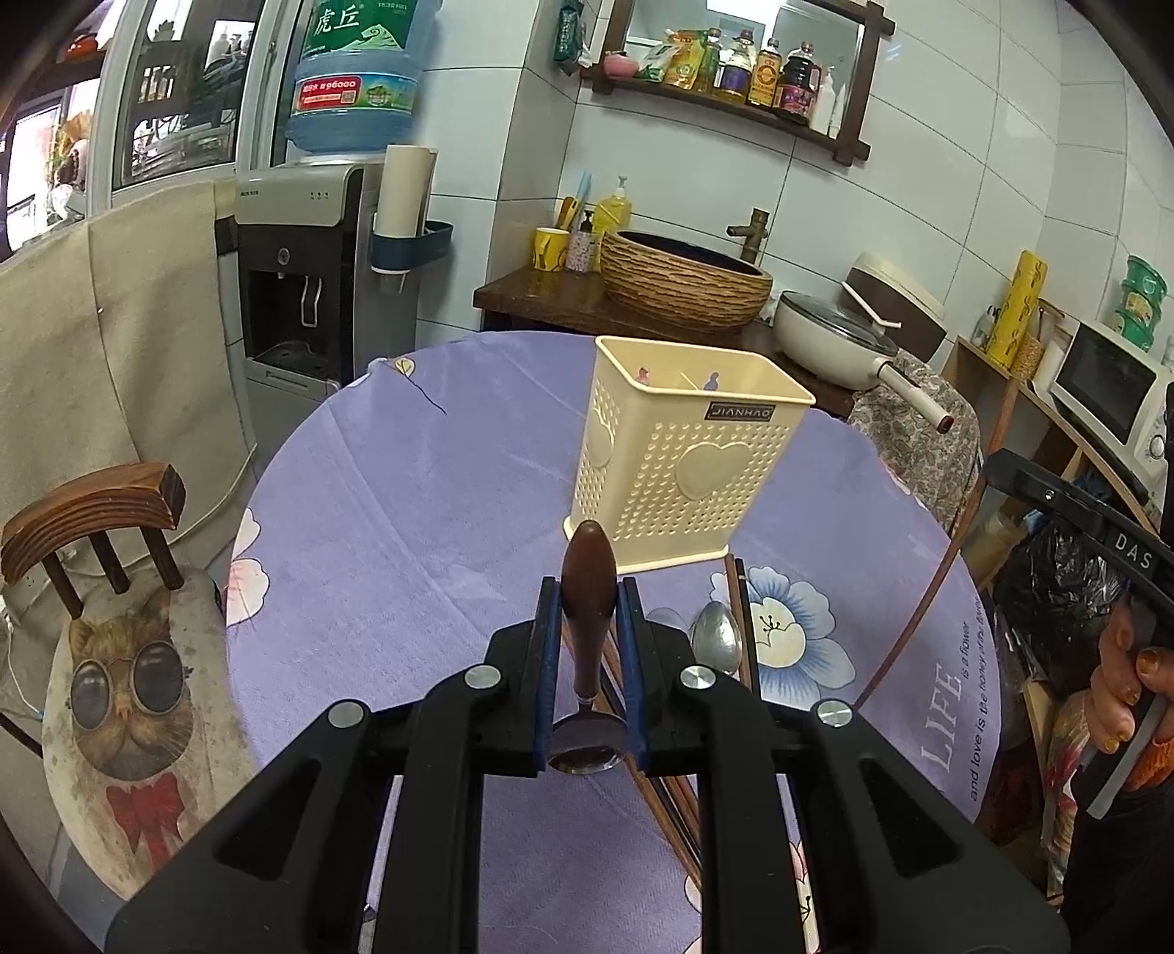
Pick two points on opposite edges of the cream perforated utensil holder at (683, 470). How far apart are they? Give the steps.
Physical span ~ 16.6 cm
Opposite edges: (670, 564), (709, 348)
Span in pixels = sqrt((709 - 670)**2 + (564 - 348)**2) = 219 px
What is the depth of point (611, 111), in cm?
92.4
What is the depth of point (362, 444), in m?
0.382
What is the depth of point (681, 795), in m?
0.199
